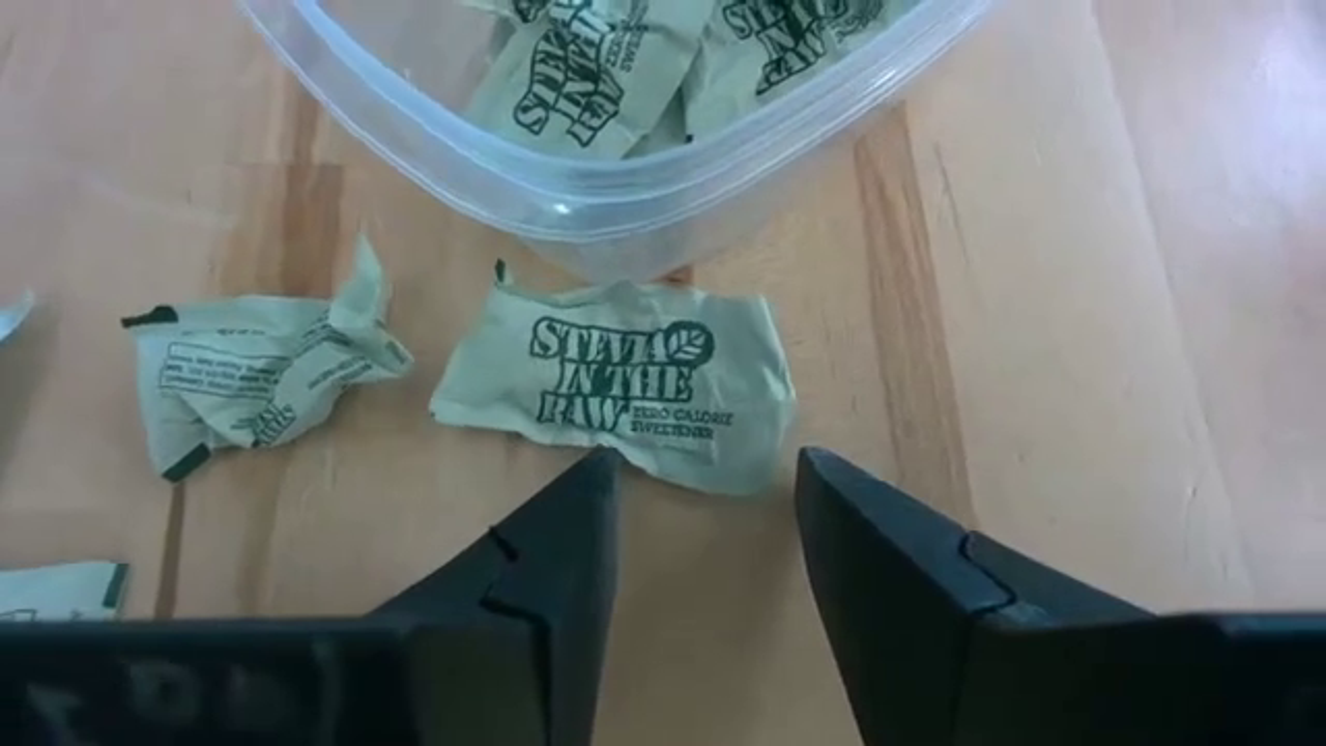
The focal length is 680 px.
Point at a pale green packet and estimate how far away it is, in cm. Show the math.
Position in the image: (637, 369)
Opposite edges: (476, 328), (793, 410)
Size in pixels = √((793 − 476)² + (410 − 328)²) = 327 px
Real size ≈ 5.5 cm
Depth = focal length × real size / size in pixels = 680 × 5.5 / 327 = 11.4 cm
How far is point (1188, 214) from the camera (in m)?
0.126
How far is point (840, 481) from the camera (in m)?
0.092
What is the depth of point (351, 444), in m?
0.111
